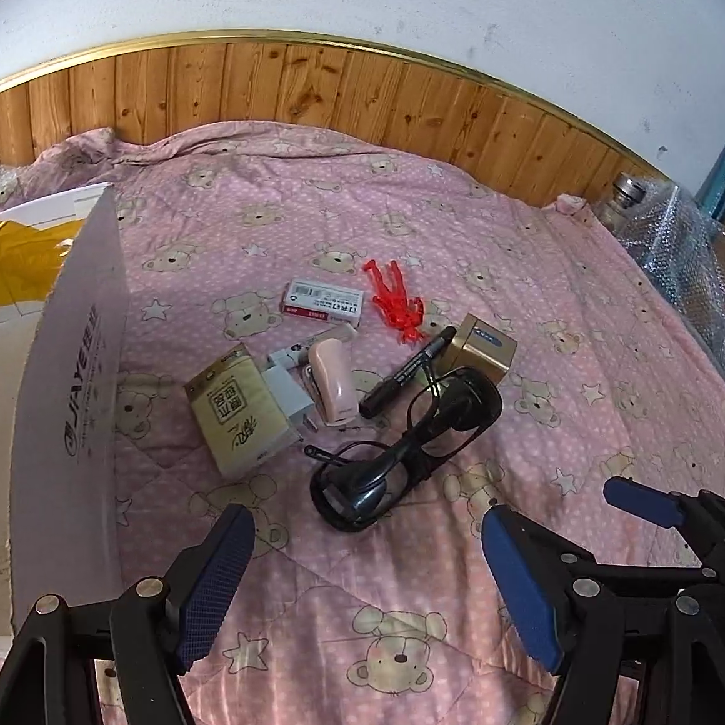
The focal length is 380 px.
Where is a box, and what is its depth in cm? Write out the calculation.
Pixel: (306, 299)
Endpoints: (284, 293), (361, 309)
Size in the image = √((361 − 284)² + (309 − 293)²) = 79 px
Actual size ≈ 6.9 cm
Depth = focal length × actual size ÷ size in the image = 380 × 6.9 ÷ 79 = 33.2 cm
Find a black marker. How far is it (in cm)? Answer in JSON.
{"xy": [383, 394], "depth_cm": 29.3}
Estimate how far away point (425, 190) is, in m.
0.553
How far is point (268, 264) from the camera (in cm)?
36.4
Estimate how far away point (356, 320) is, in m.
0.330
